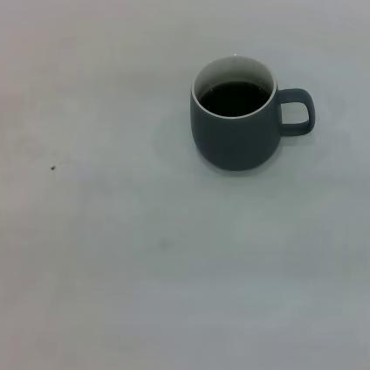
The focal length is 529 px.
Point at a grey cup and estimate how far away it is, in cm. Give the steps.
Position in the image: (231, 144)
Edges: (213, 61), (274, 152)
Size in the image = √((274 − 213)² + (152 − 61)²) = 110 px
Actual size ≈ 11.5 cm
Distance from the camera = focal length × actual size / size in the image = 529 × 11.5 / 110 = 55.3 cm
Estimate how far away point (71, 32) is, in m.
0.687
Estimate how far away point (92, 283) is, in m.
0.523
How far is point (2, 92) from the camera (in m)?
0.638
